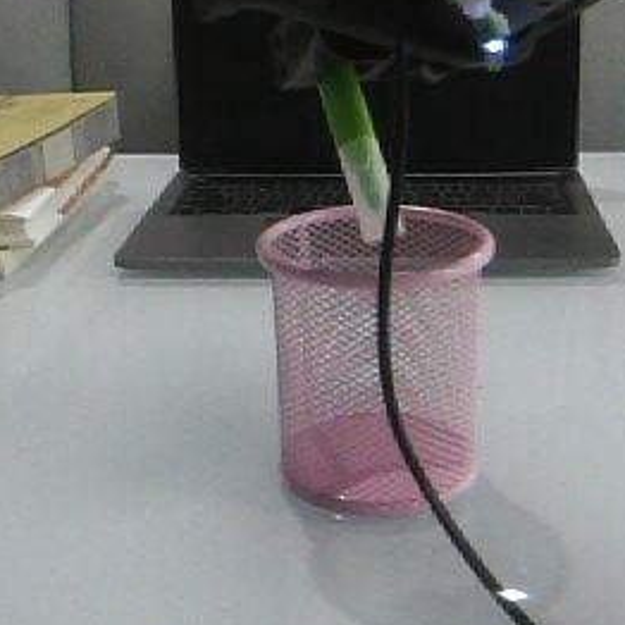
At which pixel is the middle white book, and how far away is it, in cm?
(27, 223), 70.1 cm
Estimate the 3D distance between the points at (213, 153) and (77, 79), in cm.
44.4
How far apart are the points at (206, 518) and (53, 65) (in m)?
0.929
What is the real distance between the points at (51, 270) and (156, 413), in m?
0.222
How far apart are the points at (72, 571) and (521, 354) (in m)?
0.261
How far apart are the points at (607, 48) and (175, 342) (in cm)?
67.3
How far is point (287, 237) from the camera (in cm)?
46.7
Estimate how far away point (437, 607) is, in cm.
39.9
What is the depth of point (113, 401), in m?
0.545
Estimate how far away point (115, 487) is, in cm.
47.2
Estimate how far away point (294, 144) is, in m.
0.883
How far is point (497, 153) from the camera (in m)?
0.880
